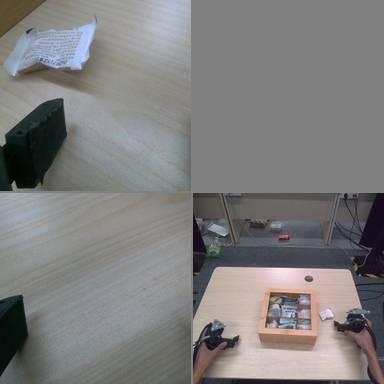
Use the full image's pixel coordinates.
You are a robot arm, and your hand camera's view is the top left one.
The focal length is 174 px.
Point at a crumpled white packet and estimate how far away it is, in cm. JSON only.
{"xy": [52, 49], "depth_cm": 11.6}
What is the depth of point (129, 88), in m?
0.120
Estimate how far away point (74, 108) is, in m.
0.113
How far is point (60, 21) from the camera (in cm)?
15.4
